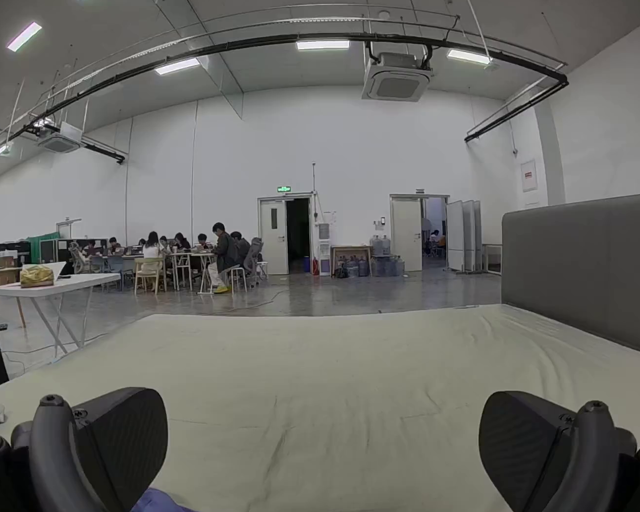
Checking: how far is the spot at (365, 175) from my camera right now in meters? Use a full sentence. The spot at (365, 175) appears at a camera distance of 7.34 m.
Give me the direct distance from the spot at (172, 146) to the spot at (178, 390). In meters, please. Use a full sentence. The 3D distance between the spot at (172, 146) and the spot at (178, 390) comes to 8.59 m.
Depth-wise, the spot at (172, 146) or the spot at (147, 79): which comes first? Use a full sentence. Between the spot at (172, 146) and the spot at (147, 79), the lens is nearest to the spot at (147, 79).
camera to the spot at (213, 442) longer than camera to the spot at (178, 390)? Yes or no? No.
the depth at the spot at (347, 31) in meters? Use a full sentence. From where the picture was taken, the spot at (347, 31) is about 4.54 m away.
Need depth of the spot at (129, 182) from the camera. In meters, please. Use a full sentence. The z-distance from the camera to the spot at (129, 182) is 7.24 m.
